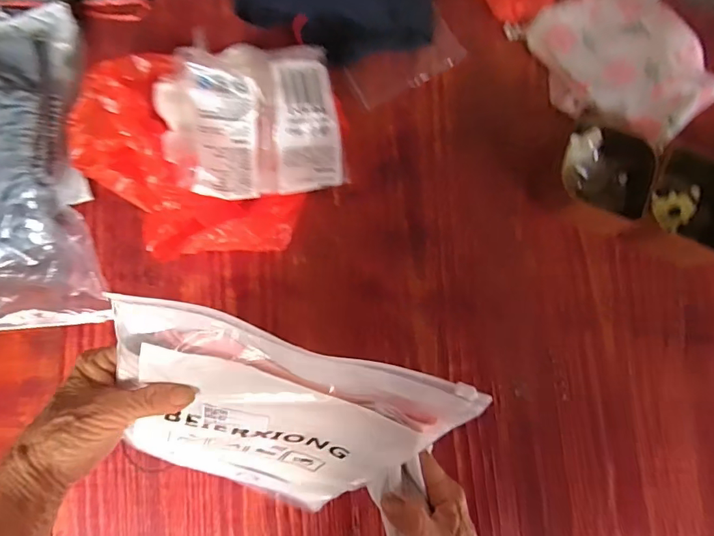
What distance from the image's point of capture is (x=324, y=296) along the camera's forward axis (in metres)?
0.556

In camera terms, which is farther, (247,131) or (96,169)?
(96,169)

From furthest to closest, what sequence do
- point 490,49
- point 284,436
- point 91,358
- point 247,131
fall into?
point 490,49 → point 247,131 → point 284,436 → point 91,358

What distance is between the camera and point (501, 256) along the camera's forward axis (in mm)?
577

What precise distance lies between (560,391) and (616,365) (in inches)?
2.74

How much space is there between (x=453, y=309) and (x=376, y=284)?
0.309ft

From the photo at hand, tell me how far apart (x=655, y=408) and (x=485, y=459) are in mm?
201

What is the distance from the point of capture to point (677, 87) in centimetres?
57.8

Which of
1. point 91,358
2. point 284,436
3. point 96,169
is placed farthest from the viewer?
point 96,169

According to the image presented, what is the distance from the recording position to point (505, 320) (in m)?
0.561

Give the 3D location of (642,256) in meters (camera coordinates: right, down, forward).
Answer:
(0.321, -0.012, 0.567)

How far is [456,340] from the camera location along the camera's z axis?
1.822 ft

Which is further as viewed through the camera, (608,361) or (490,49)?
(490,49)

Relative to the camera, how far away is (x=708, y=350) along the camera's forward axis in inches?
22.65

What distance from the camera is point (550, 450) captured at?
0.537 meters

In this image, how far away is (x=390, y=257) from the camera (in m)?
0.563

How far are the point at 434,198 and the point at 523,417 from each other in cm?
27.0

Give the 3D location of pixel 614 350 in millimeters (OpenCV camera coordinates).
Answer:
(289, 93, 559)

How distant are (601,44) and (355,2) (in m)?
0.293

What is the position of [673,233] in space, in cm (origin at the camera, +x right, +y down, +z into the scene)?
(35.5, -3.8, 57.0)

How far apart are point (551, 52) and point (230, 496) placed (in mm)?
645

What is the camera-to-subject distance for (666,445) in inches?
21.72

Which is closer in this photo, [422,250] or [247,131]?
[247,131]
